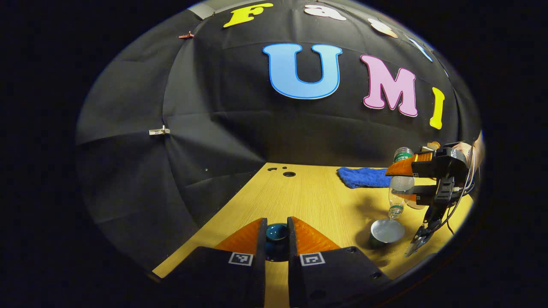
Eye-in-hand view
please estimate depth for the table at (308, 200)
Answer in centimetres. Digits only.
37.7
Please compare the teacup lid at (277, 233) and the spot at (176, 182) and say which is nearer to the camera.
teacup lid at (277, 233)
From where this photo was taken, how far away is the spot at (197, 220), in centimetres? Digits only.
55.9
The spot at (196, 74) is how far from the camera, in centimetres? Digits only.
47.9
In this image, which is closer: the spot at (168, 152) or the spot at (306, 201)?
spot at (306, 201)
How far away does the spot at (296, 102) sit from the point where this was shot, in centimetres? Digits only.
51.1
